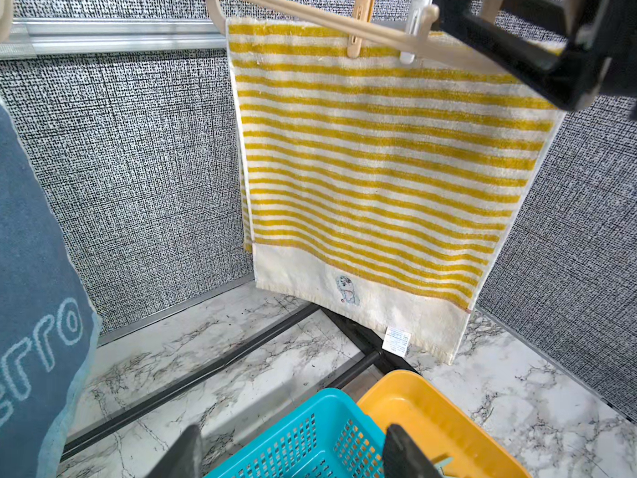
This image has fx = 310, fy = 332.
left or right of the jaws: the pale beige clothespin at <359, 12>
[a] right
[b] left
[a]
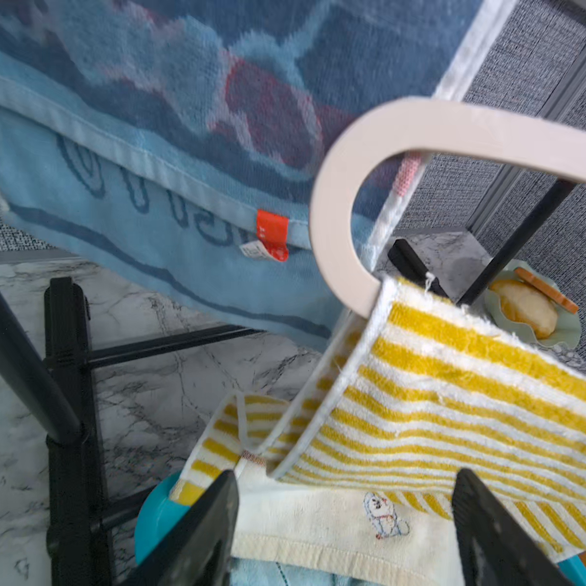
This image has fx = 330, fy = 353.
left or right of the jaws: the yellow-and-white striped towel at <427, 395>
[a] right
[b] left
[a]
